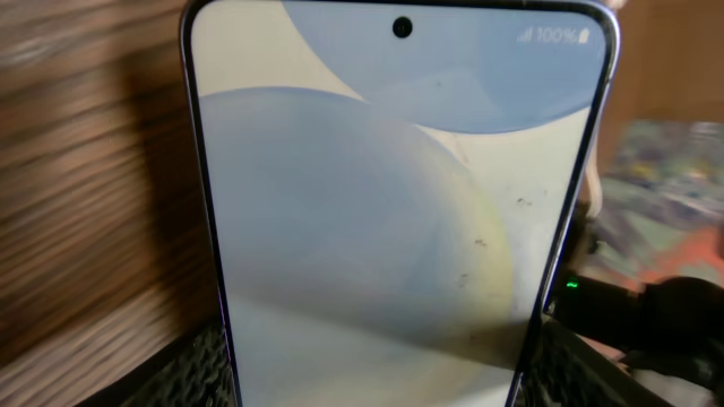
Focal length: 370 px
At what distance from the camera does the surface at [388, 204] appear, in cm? 8 cm
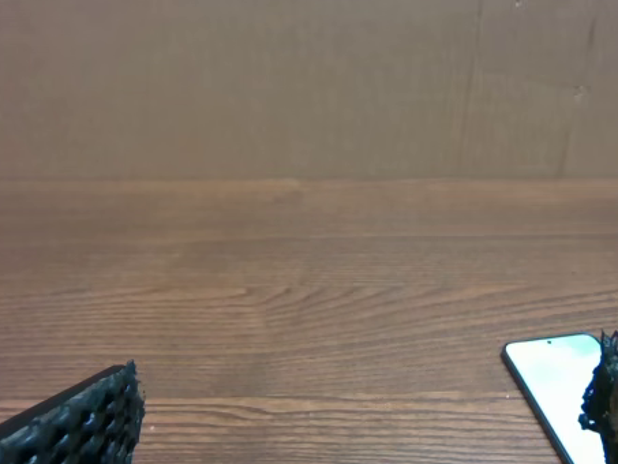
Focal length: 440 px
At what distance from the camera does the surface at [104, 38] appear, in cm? 57 cm
